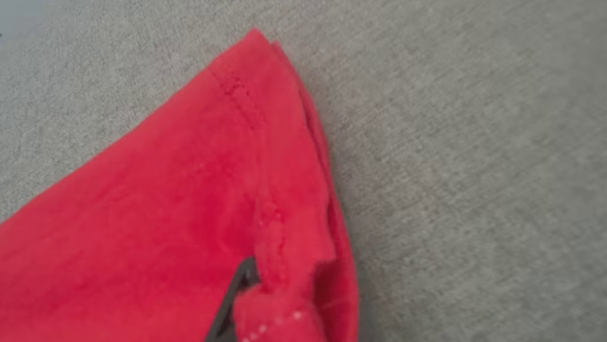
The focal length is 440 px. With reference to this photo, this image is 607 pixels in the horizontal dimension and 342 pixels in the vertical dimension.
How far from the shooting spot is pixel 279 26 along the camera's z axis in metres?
0.149

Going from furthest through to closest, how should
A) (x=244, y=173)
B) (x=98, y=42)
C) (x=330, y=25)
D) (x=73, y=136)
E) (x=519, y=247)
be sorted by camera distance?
1. (x=98, y=42)
2. (x=73, y=136)
3. (x=330, y=25)
4. (x=244, y=173)
5. (x=519, y=247)

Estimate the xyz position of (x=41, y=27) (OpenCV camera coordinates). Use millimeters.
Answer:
(-150, -82, 251)

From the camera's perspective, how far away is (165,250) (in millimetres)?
110

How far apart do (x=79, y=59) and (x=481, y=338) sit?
0.640 feet

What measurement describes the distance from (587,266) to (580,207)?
0.039 ft

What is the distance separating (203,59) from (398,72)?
2.77 inches

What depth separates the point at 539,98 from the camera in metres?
0.102

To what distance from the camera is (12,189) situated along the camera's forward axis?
162mm

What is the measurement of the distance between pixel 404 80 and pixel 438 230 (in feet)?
0.141

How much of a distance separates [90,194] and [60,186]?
0.015m

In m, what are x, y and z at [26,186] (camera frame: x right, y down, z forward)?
(-0.105, 0.005, 0.160)

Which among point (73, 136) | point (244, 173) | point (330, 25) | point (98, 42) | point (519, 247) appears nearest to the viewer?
point (519, 247)

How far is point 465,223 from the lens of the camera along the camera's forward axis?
0.093 meters

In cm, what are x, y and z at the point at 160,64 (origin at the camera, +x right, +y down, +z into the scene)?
(-5.3, -3.9, 16.6)

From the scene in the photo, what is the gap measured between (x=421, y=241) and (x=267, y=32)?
91mm

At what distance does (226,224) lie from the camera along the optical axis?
107 millimetres

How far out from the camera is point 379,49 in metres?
0.127

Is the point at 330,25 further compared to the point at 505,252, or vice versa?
the point at 330,25

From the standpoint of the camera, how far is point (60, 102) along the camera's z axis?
183 mm

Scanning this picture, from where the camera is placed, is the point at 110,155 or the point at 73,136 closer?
the point at 110,155

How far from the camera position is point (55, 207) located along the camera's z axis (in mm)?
129

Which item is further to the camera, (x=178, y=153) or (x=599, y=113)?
(x=178, y=153)
